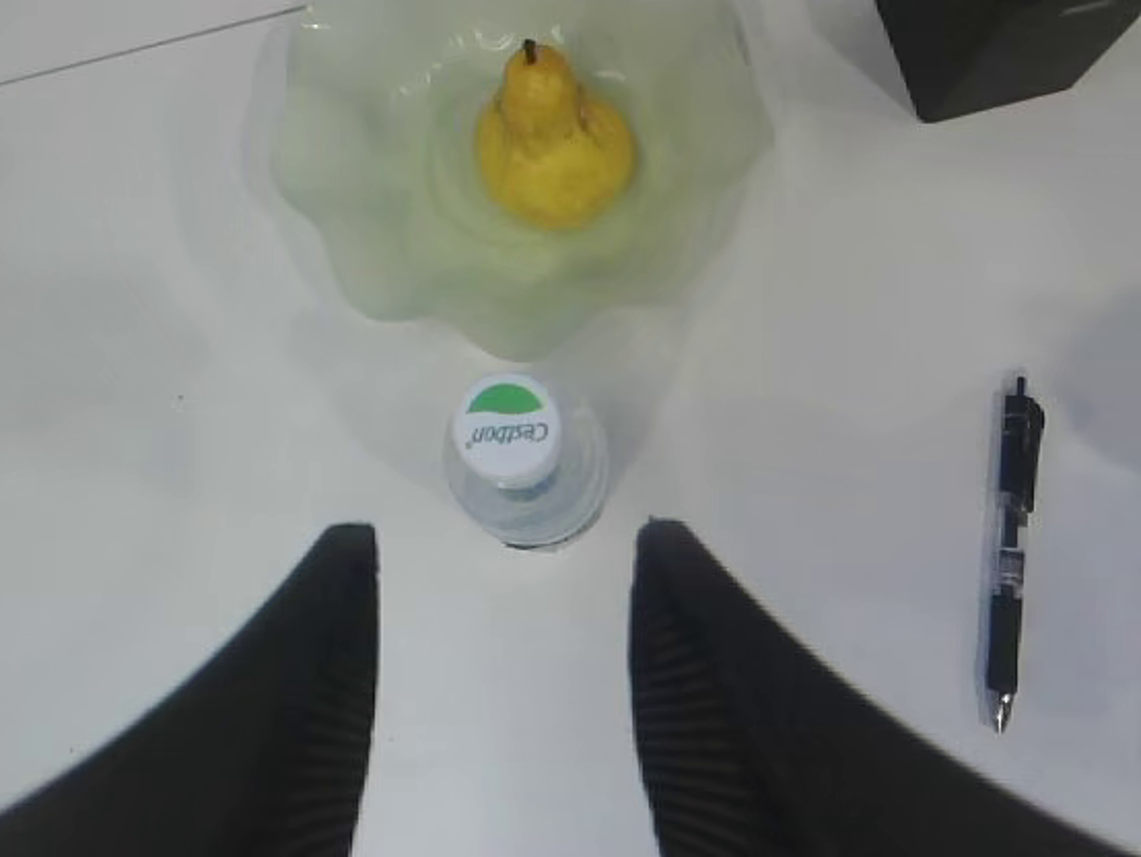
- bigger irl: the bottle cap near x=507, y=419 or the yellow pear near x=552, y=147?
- The yellow pear.
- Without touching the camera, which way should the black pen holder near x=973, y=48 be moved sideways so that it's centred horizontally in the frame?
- Left.
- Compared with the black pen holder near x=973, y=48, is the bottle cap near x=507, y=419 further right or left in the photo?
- Left.
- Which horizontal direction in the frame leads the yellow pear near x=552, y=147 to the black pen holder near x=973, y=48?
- Right.
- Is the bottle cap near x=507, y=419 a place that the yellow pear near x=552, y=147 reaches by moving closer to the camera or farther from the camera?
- Closer.
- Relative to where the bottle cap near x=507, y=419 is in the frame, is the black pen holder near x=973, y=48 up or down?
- Up.
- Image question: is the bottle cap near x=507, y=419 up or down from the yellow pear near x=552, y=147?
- Down.
